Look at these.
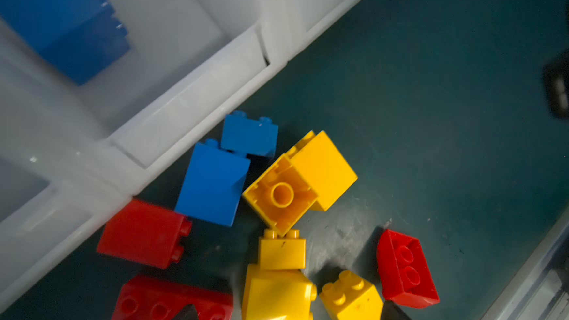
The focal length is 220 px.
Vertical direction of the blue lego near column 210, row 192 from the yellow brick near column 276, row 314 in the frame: up
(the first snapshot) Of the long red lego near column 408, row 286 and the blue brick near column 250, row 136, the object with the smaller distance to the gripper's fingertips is the blue brick.
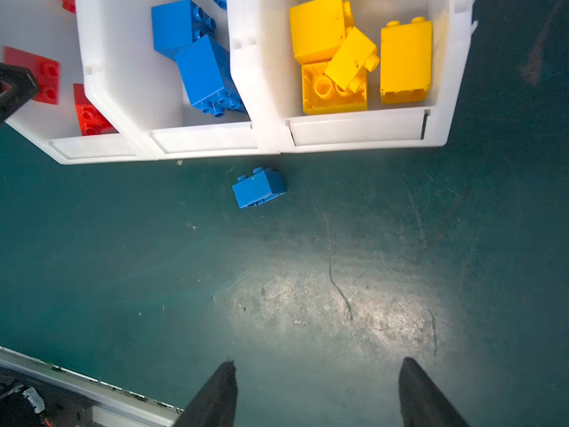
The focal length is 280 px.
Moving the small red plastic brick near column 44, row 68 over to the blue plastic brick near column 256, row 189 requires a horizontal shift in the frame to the right.
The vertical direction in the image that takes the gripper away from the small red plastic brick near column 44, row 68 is down.
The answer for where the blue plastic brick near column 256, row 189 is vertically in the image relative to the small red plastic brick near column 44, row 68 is down.
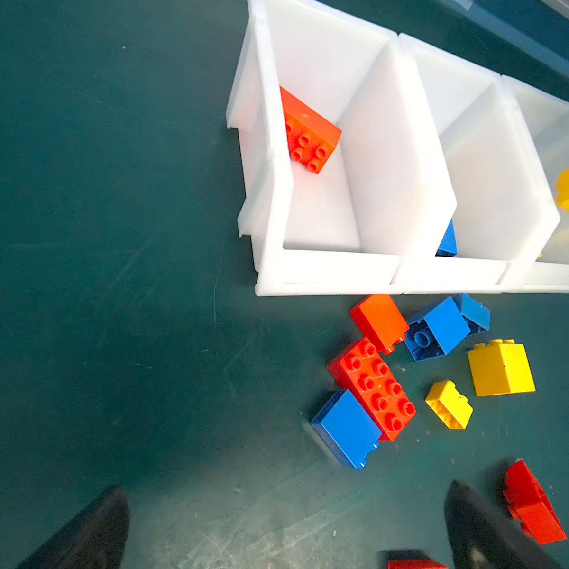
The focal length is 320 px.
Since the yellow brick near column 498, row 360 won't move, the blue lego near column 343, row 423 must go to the right in the image to meet it.
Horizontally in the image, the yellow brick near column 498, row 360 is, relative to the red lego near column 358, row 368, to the right.
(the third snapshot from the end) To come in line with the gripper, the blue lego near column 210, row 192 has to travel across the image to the right.
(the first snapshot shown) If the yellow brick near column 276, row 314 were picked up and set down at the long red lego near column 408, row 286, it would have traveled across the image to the right.
